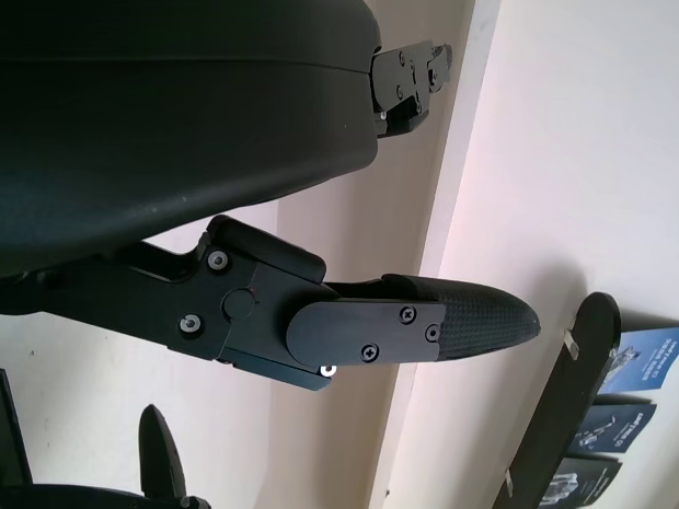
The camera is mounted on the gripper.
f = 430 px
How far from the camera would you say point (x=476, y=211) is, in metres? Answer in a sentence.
Looking through the camera, point (x=476, y=211) is about 0.274 m away.
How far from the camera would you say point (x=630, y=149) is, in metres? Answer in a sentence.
Looking through the camera, point (x=630, y=149) is about 0.255 m away.
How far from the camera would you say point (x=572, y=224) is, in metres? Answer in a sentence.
Looking through the camera, point (x=572, y=224) is about 0.275 m away.
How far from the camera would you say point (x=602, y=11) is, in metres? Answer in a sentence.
Looking through the camera, point (x=602, y=11) is about 0.227 m away.
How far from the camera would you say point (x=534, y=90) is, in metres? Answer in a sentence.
Looking through the camera, point (x=534, y=90) is about 0.244 m away.
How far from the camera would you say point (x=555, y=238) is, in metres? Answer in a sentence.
Looking through the camera, point (x=555, y=238) is about 0.279 m away.
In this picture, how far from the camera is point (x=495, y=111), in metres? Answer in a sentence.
In this image, the depth of point (x=495, y=111) is roughly 0.249 m.
